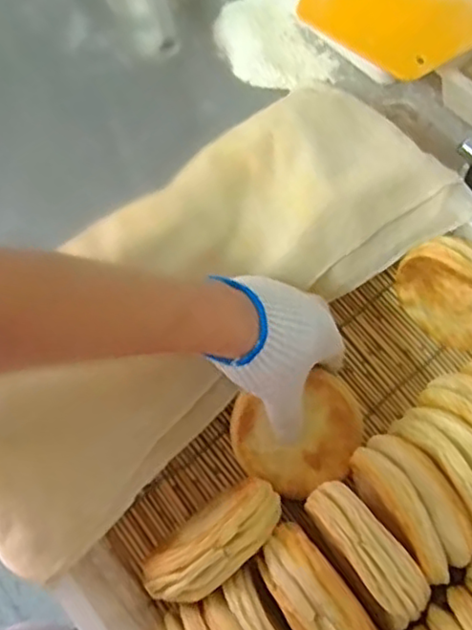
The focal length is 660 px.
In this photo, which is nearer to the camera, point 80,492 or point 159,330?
point 159,330

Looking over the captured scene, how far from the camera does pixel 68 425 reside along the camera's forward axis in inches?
20.24

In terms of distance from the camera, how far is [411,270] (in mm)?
562

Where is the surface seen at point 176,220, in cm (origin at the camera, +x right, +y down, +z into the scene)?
(-4.8, -7.7, 53.4)

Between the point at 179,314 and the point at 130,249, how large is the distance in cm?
15.1

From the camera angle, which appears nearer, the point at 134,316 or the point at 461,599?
the point at 134,316

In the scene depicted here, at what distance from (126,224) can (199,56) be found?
0.32 m

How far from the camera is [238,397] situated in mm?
550

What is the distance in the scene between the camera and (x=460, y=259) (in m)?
0.52

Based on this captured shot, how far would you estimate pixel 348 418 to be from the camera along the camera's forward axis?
1.759 ft

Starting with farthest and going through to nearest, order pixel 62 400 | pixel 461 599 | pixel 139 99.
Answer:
pixel 139 99, pixel 62 400, pixel 461 599

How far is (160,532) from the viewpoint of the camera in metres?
0.58

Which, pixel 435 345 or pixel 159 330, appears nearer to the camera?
pixel 159 330

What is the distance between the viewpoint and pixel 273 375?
0.47 metres

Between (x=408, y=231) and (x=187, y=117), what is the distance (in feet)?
1.05

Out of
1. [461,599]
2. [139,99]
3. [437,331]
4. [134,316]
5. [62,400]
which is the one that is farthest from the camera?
[139,99]

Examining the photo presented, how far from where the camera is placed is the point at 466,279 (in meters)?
0.51

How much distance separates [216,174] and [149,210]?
0.204 feet

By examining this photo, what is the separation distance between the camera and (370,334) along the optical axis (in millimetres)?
609

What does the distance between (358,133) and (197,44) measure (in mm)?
299

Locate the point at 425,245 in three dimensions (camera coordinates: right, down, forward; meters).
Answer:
(0.158, -0.058, 0.539)

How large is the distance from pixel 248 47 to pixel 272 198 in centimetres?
29.6

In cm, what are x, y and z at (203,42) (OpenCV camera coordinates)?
(-3.7, -31.6, 75.0)
